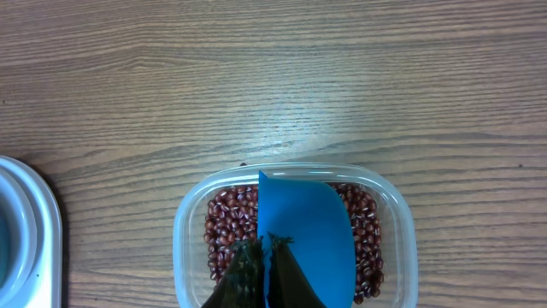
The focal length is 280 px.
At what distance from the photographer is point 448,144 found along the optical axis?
0.238m

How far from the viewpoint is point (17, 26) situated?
291 mm

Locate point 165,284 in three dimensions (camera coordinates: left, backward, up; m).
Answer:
(0.101, -0.262, -0.125)

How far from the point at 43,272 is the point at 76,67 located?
200 millimetres

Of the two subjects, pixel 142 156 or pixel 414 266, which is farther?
pixel 142 156

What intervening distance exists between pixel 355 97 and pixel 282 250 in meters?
0.198

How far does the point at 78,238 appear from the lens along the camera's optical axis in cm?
27.4

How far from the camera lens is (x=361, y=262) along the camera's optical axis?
0.207 meters

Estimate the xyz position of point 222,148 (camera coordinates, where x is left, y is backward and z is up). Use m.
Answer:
(0.046, -0.261, 0.004)

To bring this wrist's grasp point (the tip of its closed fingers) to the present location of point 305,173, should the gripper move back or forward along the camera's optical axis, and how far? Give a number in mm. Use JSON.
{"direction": "forward", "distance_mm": 86}

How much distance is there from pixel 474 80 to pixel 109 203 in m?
0.355

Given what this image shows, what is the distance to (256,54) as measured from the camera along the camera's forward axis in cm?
26.0

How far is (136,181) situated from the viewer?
0.269 metres

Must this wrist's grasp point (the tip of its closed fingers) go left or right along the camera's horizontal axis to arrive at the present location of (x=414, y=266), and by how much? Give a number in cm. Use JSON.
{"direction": "right", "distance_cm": 9.0}

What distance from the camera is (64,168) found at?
0.279m

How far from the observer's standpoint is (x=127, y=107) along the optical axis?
0.273m

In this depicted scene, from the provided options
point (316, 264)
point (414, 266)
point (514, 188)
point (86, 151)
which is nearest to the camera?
point (316, 264)

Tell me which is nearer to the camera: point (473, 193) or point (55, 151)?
point (473, 193)

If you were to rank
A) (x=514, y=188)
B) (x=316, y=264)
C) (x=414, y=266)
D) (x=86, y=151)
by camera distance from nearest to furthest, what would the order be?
(x=316, y=264)
(x=414, y=266)
(x=514, y=188)
(x=86, y=151)

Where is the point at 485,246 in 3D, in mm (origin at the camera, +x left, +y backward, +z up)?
(-181, -232, -80)

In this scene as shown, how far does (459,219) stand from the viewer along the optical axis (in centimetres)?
23.5

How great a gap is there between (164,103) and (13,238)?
172 mm

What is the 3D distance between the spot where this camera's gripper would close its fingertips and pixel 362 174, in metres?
0.105

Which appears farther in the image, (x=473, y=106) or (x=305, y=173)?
(x=473, y=106)

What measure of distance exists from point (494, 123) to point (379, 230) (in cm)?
14.0

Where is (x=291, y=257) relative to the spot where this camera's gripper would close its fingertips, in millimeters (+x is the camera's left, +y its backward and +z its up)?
(-6, 18, 6)

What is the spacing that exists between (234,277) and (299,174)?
0.395 ft
